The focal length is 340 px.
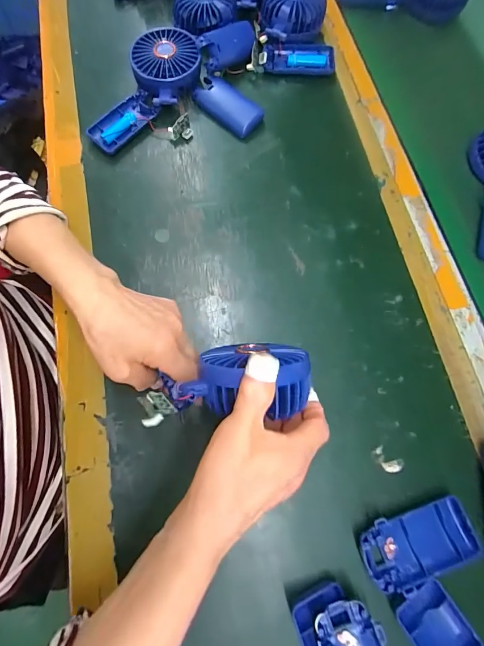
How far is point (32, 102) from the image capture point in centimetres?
54.3

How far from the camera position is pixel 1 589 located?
1.196ft

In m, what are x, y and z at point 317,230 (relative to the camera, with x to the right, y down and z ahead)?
(0.084, -0.110, 0.382)

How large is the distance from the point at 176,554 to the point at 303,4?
59.5 centimetres

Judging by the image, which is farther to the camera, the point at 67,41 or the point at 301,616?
the point at 67,41

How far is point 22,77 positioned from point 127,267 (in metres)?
1.101

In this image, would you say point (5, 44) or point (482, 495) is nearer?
point (482, 495)

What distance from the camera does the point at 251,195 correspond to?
381 mm

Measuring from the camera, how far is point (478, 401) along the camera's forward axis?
0.369 m

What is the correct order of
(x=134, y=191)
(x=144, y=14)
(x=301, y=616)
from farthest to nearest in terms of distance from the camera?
(x=144, y=14) → (x=134, y=191) → (x=301, y=616)

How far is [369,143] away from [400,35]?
0.836 feet

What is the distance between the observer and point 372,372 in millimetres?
365

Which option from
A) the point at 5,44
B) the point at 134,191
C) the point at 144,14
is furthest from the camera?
the point at 5,44

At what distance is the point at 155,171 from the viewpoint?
371 mm

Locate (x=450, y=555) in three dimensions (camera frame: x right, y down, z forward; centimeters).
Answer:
(16.9, 18.3, 34.3)

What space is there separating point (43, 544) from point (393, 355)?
16.11 inches

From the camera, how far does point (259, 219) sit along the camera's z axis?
377mm

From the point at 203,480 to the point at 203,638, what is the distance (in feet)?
0.625

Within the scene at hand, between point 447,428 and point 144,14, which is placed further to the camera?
point 144,14

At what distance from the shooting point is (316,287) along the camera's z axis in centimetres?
37.7

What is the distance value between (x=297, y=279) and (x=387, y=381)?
13.2 cm

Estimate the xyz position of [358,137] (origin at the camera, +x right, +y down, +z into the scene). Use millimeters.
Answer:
(144, -236, 405)

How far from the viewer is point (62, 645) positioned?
254 mm
